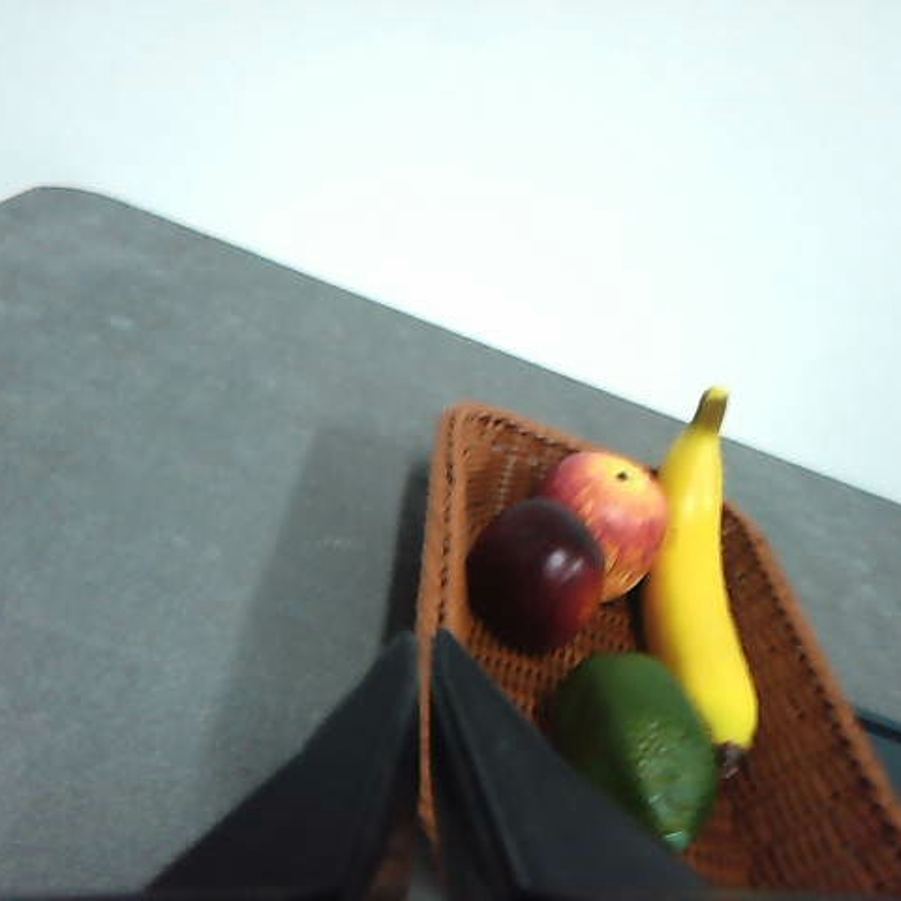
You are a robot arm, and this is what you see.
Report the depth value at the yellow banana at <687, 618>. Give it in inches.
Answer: Around 16.3 inches.
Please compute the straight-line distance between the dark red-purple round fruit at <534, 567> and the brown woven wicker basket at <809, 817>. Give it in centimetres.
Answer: Estimated: 14.7 centimetres.
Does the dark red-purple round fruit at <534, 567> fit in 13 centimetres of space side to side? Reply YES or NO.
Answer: YES.
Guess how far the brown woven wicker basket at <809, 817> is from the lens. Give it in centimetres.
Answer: I'd estimate 34.5 centimetres.
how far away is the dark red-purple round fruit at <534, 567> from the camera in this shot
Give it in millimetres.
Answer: Close to 377 millimetres.
